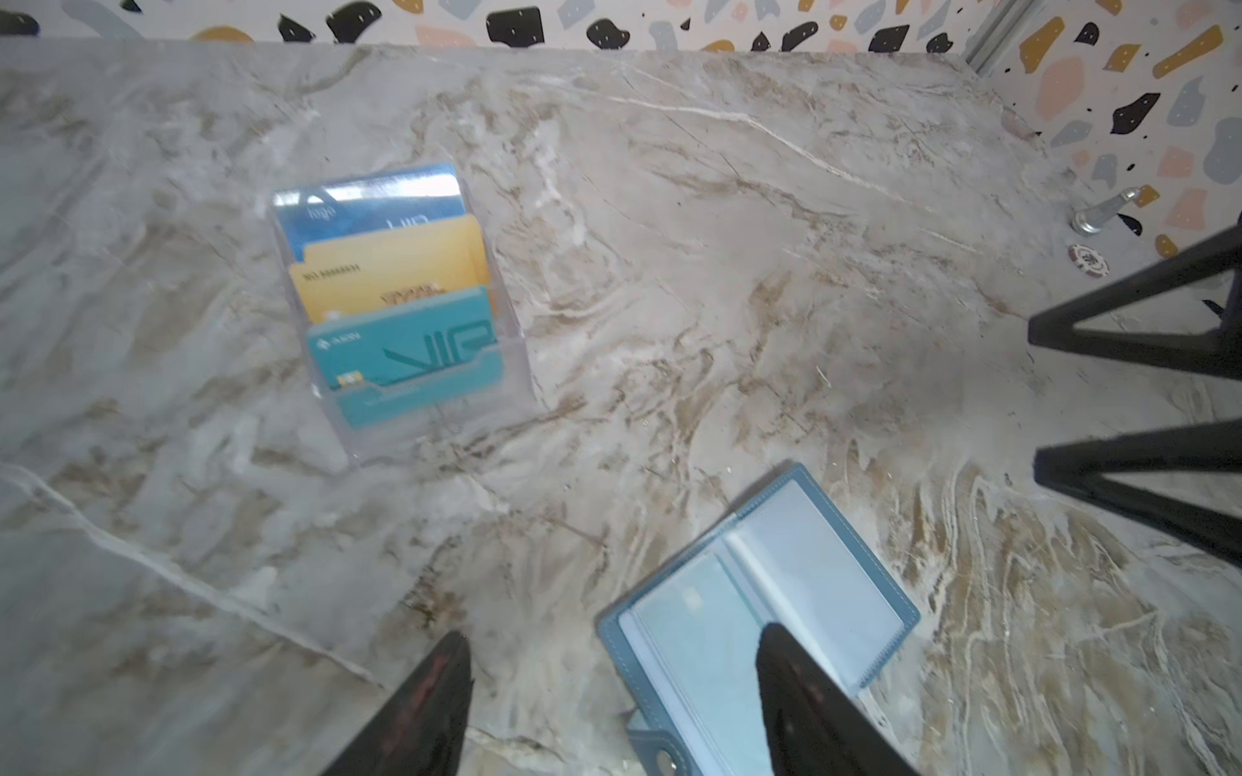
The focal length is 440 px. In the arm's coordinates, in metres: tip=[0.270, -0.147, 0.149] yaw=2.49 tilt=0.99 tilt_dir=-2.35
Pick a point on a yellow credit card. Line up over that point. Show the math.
Yellow credit card: at (364, 273)
Spot straight below the gripper: (558, 659)
Error right in the image: about -0.113 m
Error up in the image: about 0.161 m
Image right, in the arm's axes = (cos(yaw), sin(yaw)) = (cos(2.49), sin(2.49)) = (-0.795, 0.606)
Image up, in the arm's axes = (-sin(yaw), cos(yaw)) = (-0.606, -0.795)
Move = error right * image right + error up * image up = -0.113 * (-0.795, 0.606) + 0.161 * (-0.606, -0.795) = (-0.008, -0.196) m
Goal = tip + move = (0.270, -0.147) + (-0.008, -0.196) = (0.262, -0.343) m
Length of the move = sqrt((-0.008)^2 + (-0.196)^2) = 0.196 m
Lined up to begin with (within 0.02 m)? 0.196 >= 0.02, so no
